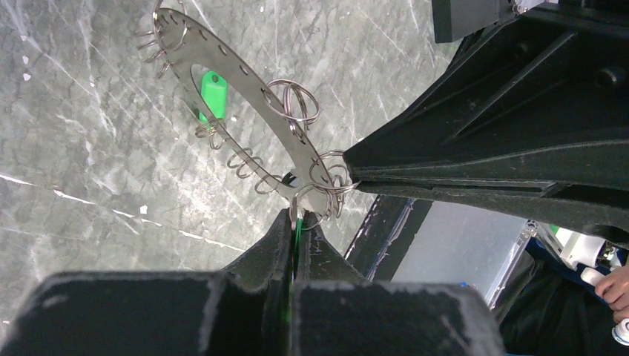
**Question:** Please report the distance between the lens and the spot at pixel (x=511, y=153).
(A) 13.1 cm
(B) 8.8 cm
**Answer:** B

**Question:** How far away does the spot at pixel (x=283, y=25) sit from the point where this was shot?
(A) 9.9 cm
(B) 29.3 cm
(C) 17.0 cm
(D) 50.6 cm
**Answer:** B

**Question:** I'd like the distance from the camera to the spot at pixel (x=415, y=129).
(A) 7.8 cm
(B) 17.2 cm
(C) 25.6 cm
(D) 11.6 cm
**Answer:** D

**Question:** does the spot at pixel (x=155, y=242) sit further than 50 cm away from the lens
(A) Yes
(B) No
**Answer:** B

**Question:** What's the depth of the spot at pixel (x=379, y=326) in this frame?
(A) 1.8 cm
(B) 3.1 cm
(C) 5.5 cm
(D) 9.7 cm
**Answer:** B

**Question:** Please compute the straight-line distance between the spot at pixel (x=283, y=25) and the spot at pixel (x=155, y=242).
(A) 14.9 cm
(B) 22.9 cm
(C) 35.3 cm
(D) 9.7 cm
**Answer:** B

